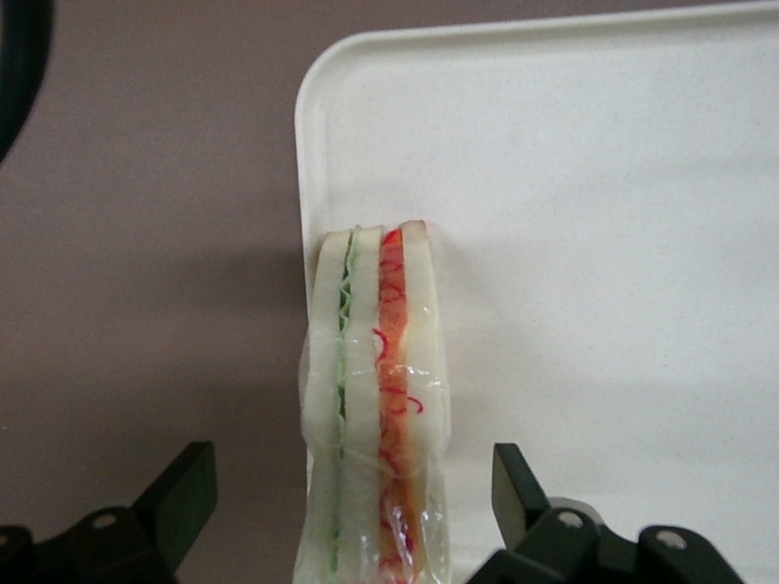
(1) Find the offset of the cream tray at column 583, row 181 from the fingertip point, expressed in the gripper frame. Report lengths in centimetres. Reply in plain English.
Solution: Move the gripper 9.4 centimetres right, 9.5 centimetres up and 5.4 centimetres forward.
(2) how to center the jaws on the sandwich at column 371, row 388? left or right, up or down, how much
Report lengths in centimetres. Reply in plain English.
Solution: Jog 0.6 centimetres right and 2.7 centimetres up.
